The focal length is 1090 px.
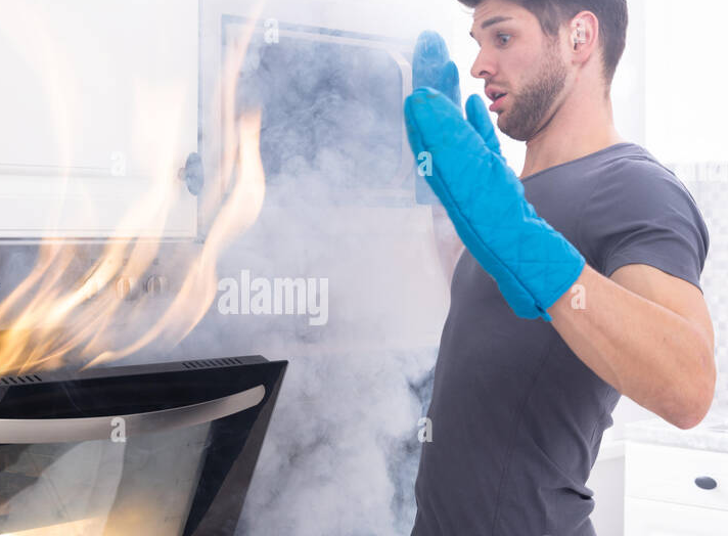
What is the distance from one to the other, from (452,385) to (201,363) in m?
0.32

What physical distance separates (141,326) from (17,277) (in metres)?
0.19

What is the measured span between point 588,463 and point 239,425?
1.49 feet

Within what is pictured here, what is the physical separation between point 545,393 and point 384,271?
48cm

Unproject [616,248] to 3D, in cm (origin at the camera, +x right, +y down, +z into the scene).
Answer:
(29, -2, 131)

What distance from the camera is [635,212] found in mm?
1300

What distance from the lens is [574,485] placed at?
1.37 metres

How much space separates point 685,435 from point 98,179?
1.48 meters

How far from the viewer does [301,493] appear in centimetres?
163

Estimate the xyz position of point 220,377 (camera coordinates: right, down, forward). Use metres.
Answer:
(-0.18, 0.14, 1.38)

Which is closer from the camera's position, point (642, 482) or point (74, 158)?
point (74, 158)

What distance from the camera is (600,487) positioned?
253 cm

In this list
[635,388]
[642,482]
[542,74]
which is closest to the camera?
[635,388]

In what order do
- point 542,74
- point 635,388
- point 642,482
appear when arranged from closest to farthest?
1. point 635,388
2. point 542,74
3. point 642,482

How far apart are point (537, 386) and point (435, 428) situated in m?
0.16

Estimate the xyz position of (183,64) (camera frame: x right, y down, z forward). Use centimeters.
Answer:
(-24, -27, 148)

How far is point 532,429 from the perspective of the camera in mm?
1342

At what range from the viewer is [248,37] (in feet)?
5.10

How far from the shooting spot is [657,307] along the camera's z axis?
1187 millimetres

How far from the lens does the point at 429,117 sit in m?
1.26

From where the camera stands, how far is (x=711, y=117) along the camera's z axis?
252cm

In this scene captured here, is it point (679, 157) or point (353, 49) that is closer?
point (353, 49)

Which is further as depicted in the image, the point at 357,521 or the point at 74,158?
the point at 357,521
